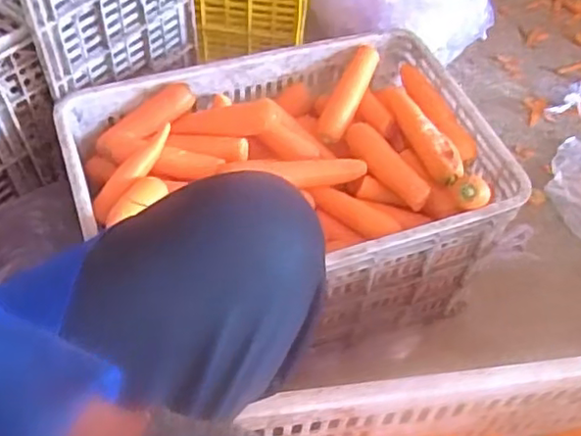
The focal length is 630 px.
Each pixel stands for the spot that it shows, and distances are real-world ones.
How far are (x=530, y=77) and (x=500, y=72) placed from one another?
0.07 m

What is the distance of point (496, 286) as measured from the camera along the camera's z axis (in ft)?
3.27

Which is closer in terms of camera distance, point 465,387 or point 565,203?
point 465,387

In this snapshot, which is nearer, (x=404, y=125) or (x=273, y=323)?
(x=273, y=323)

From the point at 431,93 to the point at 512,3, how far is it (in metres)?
0.70

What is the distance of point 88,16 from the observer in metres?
0.82

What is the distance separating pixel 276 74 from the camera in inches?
36.00

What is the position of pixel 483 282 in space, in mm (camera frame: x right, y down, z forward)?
(307, 103, 992)

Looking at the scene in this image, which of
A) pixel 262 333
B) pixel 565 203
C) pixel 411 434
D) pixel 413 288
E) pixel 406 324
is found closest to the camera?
pixel 262 333

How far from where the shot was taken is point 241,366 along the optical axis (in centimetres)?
41.4

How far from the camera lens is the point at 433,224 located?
0.73 metres

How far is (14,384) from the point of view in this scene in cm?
28.7

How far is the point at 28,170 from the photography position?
86.0cm

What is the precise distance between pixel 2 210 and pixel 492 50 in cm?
101.8

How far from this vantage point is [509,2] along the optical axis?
1.44 meters

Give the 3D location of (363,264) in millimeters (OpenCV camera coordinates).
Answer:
(83, 53, 720)

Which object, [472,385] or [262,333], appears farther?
[472,385]

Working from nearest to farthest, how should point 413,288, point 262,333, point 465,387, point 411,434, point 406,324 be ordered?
point 262,333
point 465,387
point 411,434
point 413,288
point 406,324

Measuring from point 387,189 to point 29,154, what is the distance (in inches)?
18.56

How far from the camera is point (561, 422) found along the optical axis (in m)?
0.70

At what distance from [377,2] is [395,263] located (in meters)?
0.61

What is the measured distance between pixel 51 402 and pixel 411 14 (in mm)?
1033

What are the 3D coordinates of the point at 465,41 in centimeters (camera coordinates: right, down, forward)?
(34.5, -34.6, 125.5)
